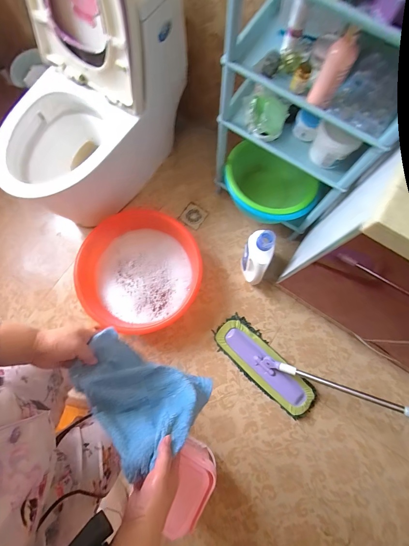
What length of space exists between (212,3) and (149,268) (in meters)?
0.956

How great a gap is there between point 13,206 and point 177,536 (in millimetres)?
1442

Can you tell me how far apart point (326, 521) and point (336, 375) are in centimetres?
51.5

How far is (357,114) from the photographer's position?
0.656m

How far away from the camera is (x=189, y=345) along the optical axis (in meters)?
1.137

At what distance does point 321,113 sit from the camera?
66.9cm

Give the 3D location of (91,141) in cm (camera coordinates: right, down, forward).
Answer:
(-45.7, -53.2, 111.1)

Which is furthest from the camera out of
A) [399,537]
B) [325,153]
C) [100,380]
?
[399,537]

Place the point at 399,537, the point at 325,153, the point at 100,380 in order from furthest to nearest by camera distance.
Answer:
the point at 399,537
the point at 325,153
the point at 100,380

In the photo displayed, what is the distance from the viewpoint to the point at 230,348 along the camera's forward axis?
3.739 feet

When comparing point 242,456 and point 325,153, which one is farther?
point 242,456

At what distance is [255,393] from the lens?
1119 mm

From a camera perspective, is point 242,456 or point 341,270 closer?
point 242,456

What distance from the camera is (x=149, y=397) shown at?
1.682 feet

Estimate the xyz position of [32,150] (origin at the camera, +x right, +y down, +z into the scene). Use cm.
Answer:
(-70.9, -50.2, 112.8)

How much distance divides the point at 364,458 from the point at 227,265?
0.937 metres

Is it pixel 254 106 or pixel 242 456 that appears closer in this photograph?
pixel 254 106

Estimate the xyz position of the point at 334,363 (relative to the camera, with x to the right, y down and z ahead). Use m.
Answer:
(0.546, 0.378, 1.149)

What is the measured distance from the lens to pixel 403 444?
1.093 m

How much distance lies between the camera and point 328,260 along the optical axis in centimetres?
124.2

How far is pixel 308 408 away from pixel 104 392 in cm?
94.3

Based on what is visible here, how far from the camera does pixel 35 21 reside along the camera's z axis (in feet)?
2.779

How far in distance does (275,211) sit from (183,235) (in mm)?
392
